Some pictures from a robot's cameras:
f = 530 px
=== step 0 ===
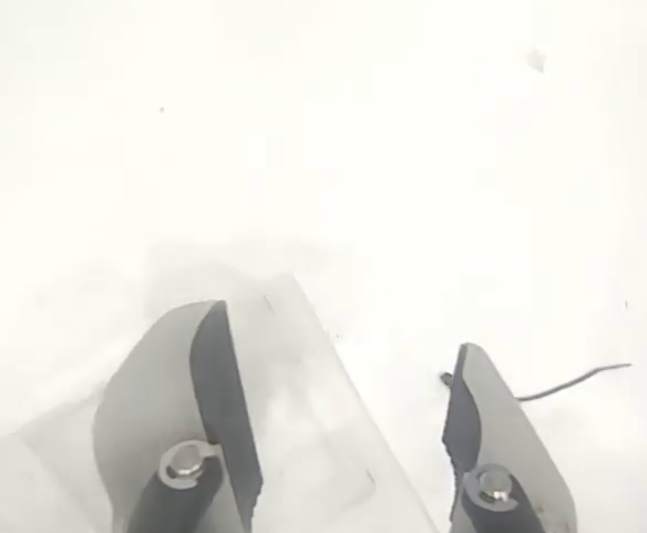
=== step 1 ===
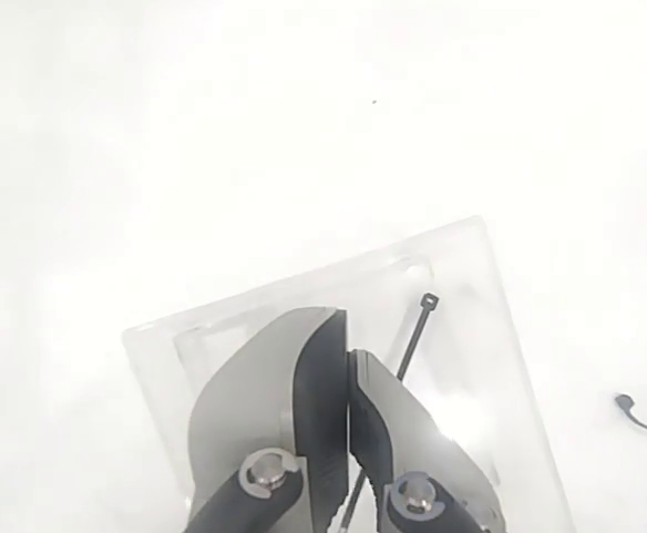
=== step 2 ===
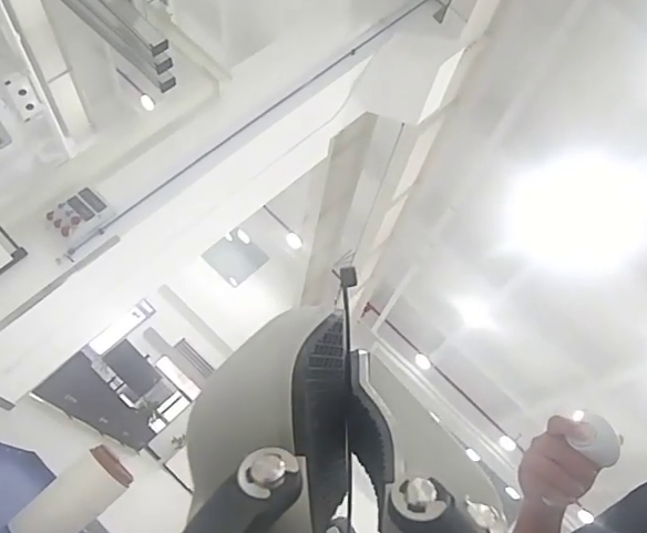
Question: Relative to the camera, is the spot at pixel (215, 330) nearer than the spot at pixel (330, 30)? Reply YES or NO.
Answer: NO

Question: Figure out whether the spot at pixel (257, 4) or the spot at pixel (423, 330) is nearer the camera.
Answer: The spot at pixel (257, 4)

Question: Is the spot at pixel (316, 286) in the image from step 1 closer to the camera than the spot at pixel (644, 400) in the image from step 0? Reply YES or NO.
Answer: YES

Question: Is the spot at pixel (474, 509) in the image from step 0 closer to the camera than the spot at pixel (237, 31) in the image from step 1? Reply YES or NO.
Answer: YES

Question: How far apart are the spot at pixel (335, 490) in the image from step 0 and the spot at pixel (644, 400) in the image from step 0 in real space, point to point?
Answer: Around 152 millimeters

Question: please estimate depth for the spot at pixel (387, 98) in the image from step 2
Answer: Around 6540 millimeters

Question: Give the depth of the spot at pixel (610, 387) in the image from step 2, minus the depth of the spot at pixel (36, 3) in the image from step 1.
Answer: 8262 millimeters

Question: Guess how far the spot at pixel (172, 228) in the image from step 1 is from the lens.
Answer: Around 175 millimeters

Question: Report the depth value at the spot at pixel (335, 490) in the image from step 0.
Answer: Around 186 millimeters

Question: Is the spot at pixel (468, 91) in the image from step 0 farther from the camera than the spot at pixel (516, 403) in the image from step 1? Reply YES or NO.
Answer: YES

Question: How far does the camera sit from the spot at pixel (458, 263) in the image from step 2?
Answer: Around 9296 millimeters

